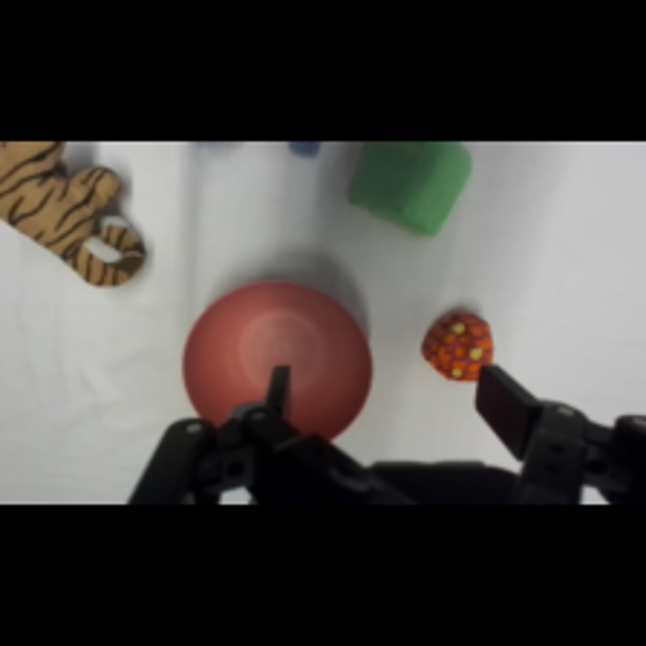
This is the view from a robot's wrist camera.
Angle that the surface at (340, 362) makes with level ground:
50°
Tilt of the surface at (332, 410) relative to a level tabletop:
63°
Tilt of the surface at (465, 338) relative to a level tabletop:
35°
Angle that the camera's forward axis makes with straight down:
15°
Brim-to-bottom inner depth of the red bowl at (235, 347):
5.4 centimetres
